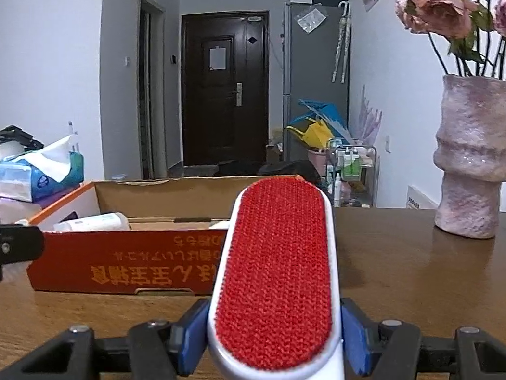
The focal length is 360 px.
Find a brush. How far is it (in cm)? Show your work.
Position in the image: (278, 274)
Edge pixels: (213, 289), (338, 284)
Size in pixels = √((338 − 213)² + (289 − 284)²) = 125 px
Real size ≈ 4.9 cm
Distance = focal length × real size ÷ size in pixels = 360 × 4.9 ÷ 125 = 14.1 cm
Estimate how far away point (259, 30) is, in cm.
427.2
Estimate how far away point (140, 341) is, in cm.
8.6
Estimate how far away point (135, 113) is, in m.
3.236
